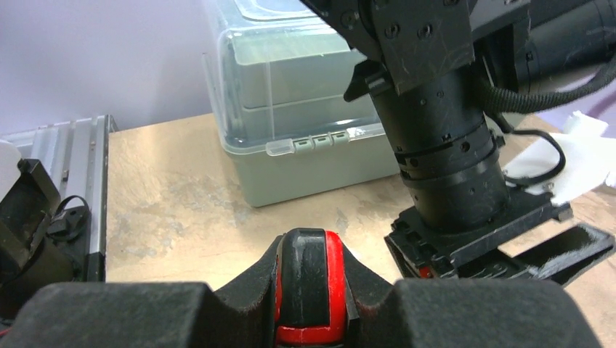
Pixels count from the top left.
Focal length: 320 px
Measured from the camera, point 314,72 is 0.277 m away.
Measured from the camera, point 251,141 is 0.302 m away.
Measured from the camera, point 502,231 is 0.175 m away.
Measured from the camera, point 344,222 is 0.382 m away.
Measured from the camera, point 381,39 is 0.125 m away.
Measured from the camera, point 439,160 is 0.171 m away.
